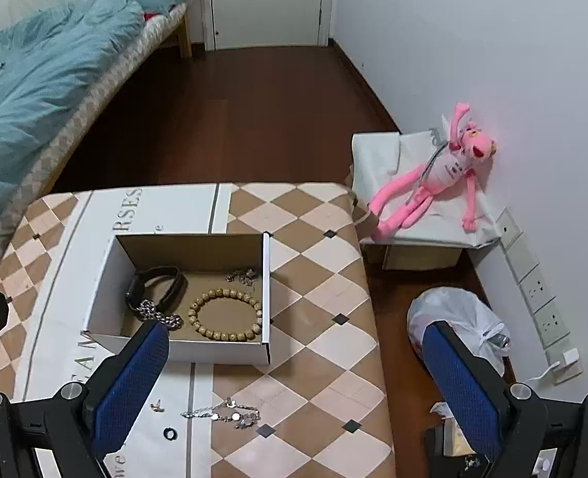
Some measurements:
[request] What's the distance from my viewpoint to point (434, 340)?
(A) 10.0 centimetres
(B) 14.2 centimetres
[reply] A
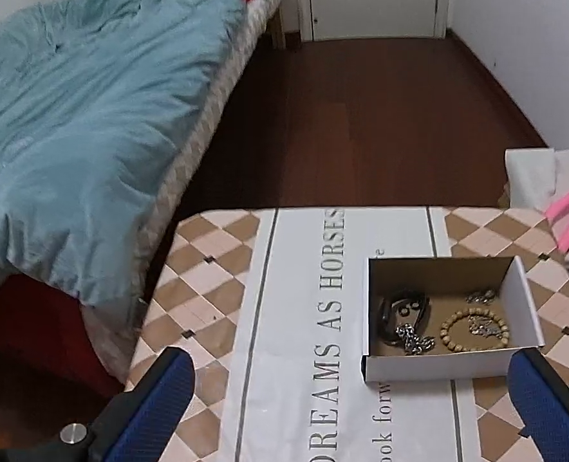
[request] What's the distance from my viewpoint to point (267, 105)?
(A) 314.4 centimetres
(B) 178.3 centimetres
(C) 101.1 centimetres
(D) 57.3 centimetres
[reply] B
